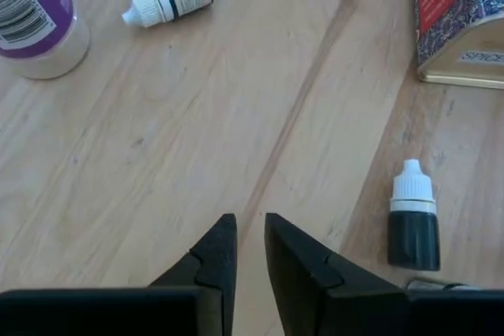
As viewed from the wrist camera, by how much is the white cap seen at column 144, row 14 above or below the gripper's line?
Move 7.8 centimetres up.
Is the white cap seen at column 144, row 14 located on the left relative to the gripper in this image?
yes
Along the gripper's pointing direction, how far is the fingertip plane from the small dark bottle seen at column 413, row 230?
1.4 centimetres ahead.
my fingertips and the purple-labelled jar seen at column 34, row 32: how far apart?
The fingertips are 12.2 centimetres from the purple-labelled jar seen at column 34, row 32.
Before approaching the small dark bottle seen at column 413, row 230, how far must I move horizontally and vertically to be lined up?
Move 7.2 centimetres right and 1.1 centimetres down.
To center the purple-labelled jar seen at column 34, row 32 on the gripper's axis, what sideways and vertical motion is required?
To line the gripper up with the purple-labelled jar seen at column 34, row 32 in its own frame, it should move 9.1 centimetres left and 6.8 centimetres up.
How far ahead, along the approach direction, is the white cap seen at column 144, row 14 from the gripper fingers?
Around 7.5 centimetres to go.
